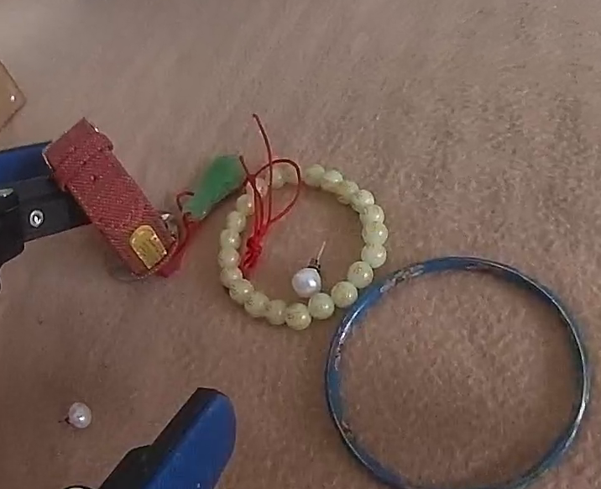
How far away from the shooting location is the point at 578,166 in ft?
0.497

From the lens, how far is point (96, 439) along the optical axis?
15.8 cm

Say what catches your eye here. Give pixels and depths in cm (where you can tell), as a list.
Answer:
- watch [107, 197]: 15.1 cm
- loose pearl [80, 413]: 16.0 cm
- bead bracelet [305, 256]
- blue bangle [457, 377]

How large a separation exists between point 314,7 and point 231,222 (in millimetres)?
136

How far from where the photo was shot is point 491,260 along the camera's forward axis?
14.4 centimetres

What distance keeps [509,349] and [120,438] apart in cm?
12.5

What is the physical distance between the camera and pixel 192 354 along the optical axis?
162 mm

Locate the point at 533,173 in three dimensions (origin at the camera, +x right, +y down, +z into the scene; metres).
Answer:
(0.075, -0.024, 0.156)

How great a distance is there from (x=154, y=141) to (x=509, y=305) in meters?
0.168

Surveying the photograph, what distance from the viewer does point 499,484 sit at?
0.370ft

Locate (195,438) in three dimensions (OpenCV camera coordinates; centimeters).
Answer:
(-2.3, 3.8, 9.7)

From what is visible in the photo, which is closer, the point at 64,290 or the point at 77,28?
the point at 64,290

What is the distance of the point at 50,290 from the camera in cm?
20.1

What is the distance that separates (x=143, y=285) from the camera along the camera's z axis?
184mm

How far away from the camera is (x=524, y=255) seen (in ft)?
0.466

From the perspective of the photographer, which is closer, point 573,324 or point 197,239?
point 573,324

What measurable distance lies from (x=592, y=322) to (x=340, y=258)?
7.8cm

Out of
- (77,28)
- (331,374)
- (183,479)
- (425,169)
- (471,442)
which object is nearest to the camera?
(183,479)
